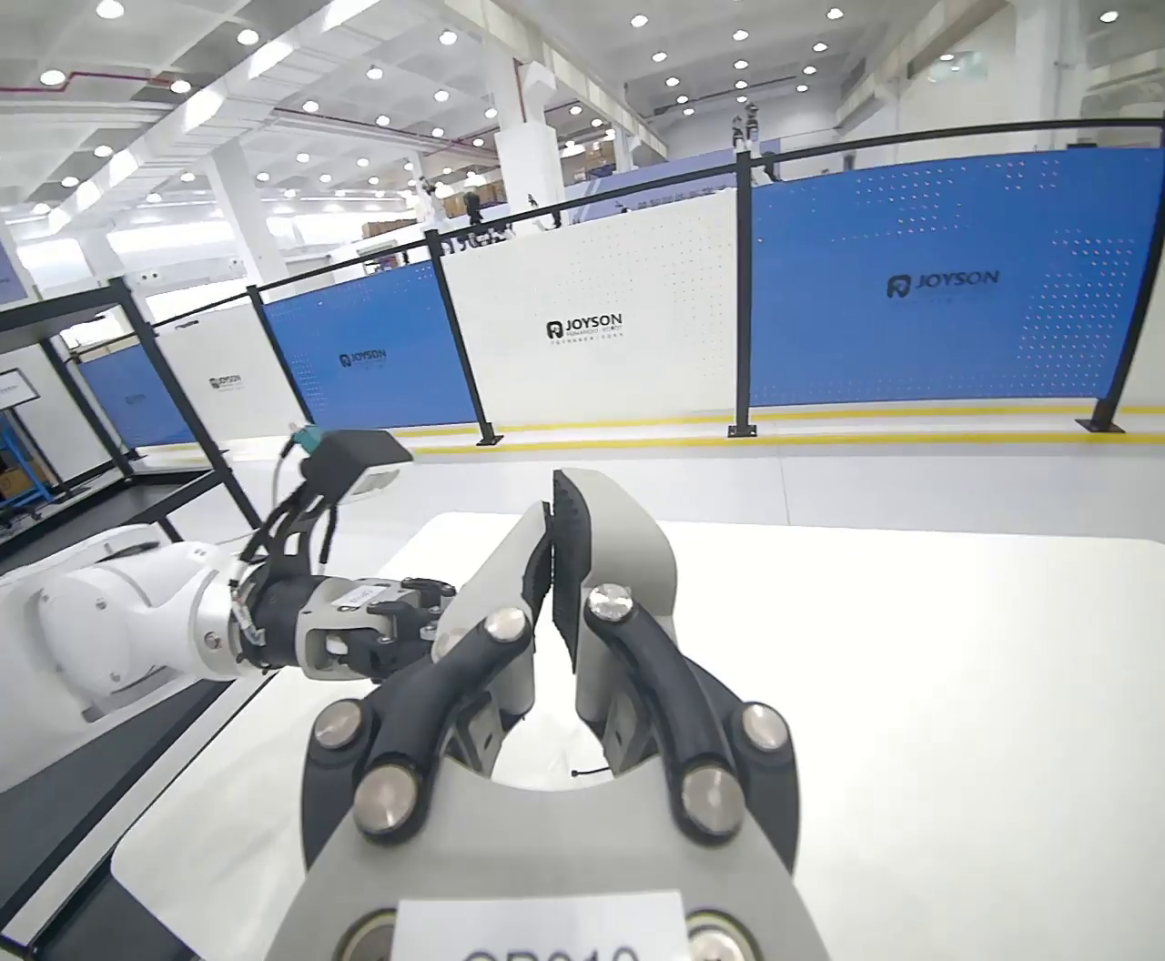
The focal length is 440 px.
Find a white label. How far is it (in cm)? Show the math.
Pixel: (544, 924)
Endpoints: (396, 925), (684, 925)
Span in the image = 684 - 396 = 288 px
True span ≈ 3.2 cm
Depth = focal length * true span / span in the image = 440 * 3.2 / 288 = 4.9 cm
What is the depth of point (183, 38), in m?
2.490
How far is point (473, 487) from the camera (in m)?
2.135
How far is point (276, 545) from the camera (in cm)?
27.4
